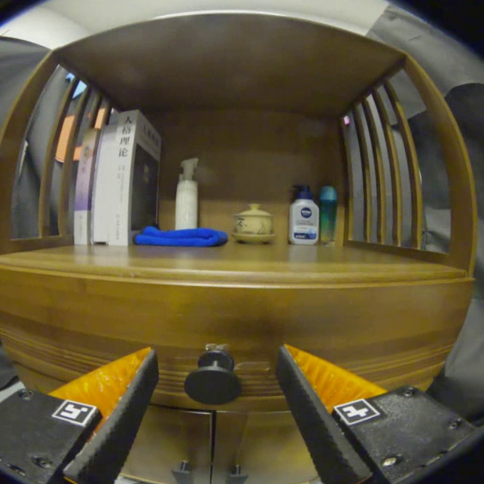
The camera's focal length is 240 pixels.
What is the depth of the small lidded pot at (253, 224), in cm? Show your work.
True span ≈ 6.7 cm
Edges: (235, 223), (272, 223)
Apparent span = 272 − 235 = 37 px
Distance from the camera = focal length × true span / apparent span = 240 × 6.7 / 37 = 43.5 cm
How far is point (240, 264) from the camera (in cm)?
20.2
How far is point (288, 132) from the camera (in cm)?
47.4
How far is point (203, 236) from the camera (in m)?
0.370
